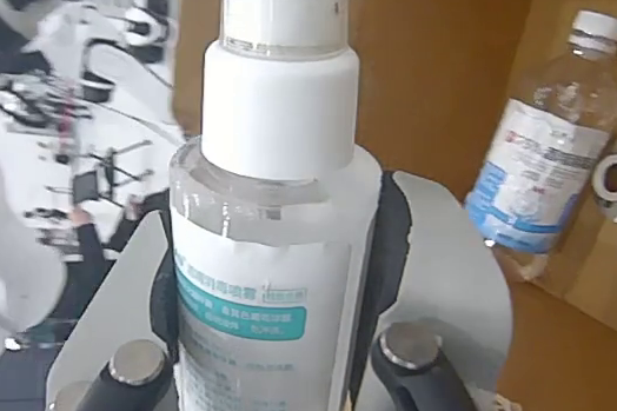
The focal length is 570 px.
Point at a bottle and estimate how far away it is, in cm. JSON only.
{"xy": [276, 193], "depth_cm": 9.5}
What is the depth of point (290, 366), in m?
0.106
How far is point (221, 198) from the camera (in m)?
0.095
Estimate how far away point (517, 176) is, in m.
0.367
